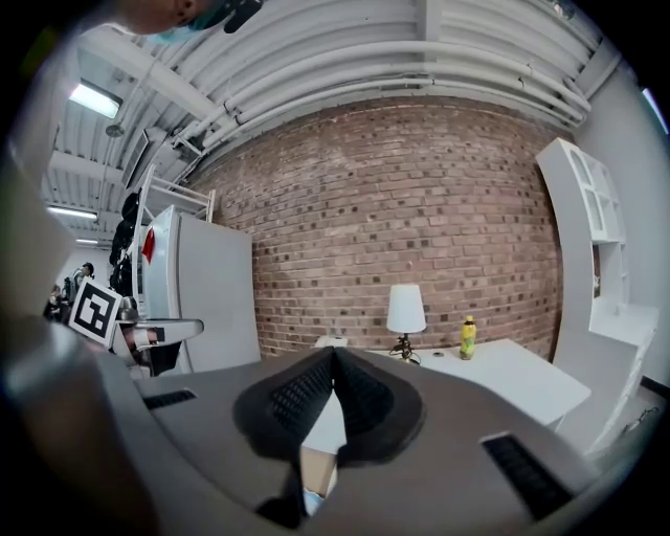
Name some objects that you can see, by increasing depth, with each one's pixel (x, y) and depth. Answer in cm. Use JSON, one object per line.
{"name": "white table lamp", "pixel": [406, 315], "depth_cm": 55.5}
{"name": "yellow bottle", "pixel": [469, 329], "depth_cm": 55.8}

